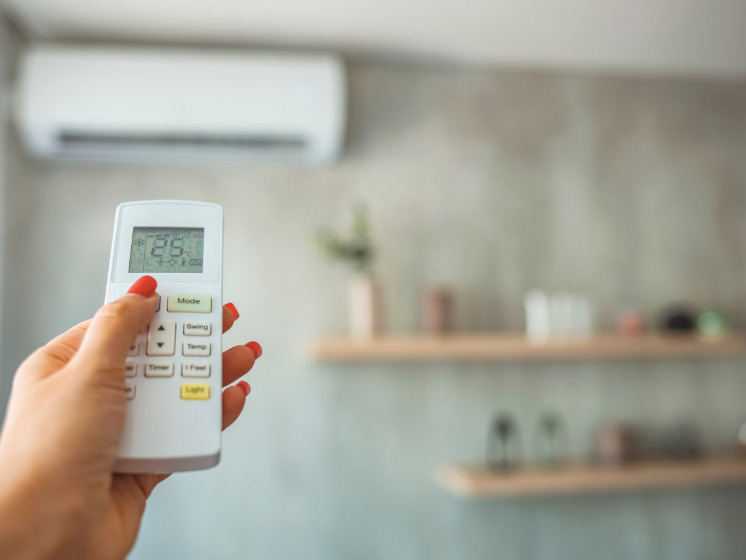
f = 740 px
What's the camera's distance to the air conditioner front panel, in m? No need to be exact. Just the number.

1.8

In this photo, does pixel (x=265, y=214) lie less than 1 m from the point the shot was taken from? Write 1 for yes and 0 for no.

0

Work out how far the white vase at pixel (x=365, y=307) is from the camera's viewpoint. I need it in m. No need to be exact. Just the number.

1.8

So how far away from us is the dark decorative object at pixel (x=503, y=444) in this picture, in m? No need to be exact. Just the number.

1.9

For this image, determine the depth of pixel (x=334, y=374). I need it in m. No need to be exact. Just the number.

1.9

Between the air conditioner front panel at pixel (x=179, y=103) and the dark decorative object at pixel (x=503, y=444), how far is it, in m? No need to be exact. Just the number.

1.2

